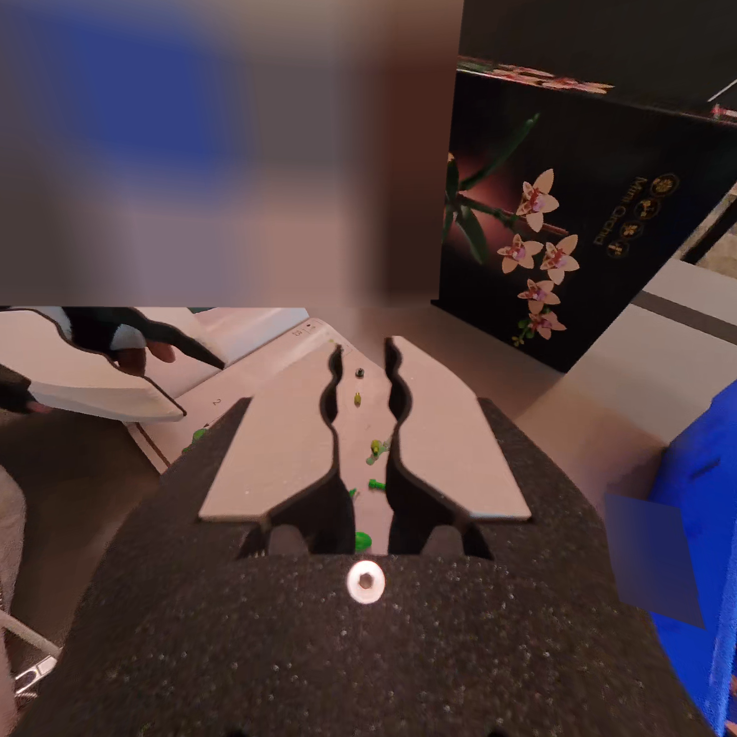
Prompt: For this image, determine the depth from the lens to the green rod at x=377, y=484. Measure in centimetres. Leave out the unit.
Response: 20.9

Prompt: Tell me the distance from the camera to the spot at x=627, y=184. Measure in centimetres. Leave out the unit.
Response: 19.4

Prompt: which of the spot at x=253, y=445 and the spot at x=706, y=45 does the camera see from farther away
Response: spot at x=706, y=45

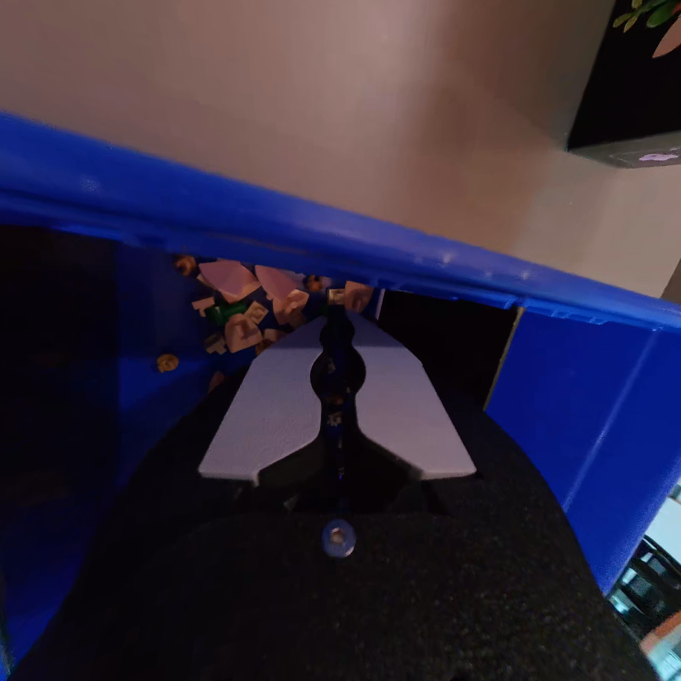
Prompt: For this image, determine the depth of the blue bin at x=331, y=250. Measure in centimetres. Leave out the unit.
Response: 3.7

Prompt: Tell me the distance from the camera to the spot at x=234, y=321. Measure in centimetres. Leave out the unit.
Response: 12.6

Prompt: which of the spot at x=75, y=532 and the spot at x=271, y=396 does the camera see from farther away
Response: spot at x=75, y=532

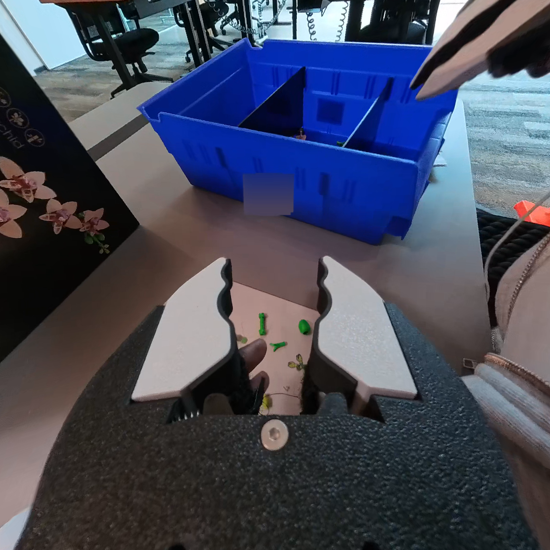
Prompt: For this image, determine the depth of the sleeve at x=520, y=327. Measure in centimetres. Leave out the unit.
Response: 14.3

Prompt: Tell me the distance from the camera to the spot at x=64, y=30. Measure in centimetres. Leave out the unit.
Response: 340.9

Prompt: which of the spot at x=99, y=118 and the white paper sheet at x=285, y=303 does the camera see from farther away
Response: spot at x=99, y=118

